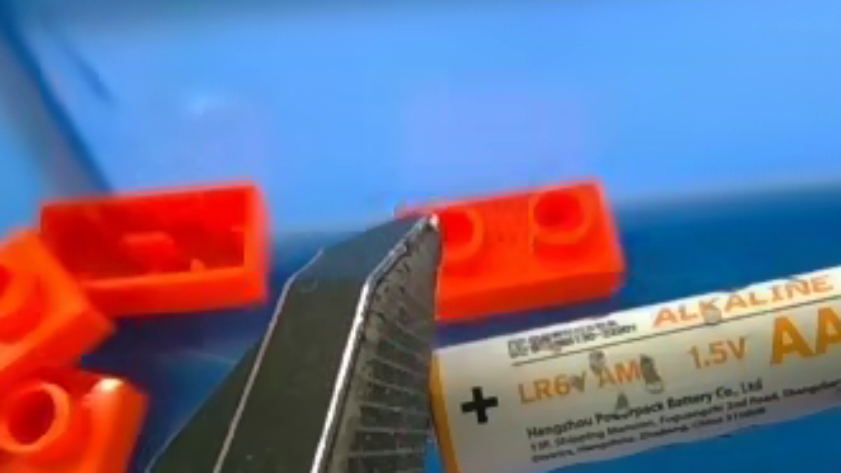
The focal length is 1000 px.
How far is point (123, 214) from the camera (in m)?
0.14
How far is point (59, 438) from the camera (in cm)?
12.2
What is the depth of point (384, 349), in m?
0.08
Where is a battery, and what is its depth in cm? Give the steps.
Position in the image: (679, 372)
Opposite edges: (660, 305), (688, 442)
Span in the image = √((688 - 660)² + (442 - 305)²) = 140 px
Actual span ≈ 1.4 cm
Depth = focal length · actual span / span in the image = 1000 · 1.4 / 140 = 10.0 cm
